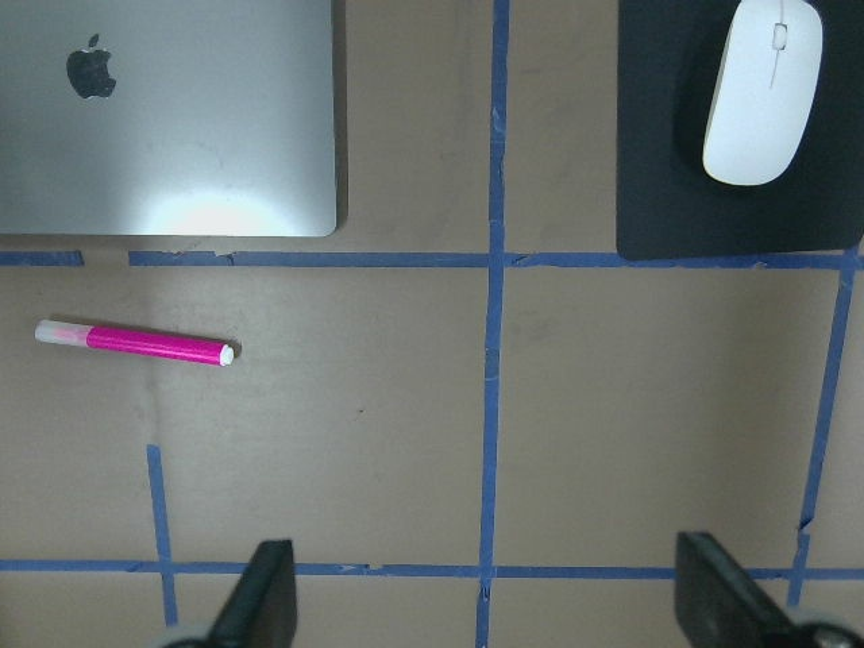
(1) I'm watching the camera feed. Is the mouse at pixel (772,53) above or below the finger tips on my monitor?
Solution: above
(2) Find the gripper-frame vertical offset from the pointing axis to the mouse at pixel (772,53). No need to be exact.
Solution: up: 8 inches
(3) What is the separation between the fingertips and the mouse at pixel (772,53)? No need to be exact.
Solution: 14 inches
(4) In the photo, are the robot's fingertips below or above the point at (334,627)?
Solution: above
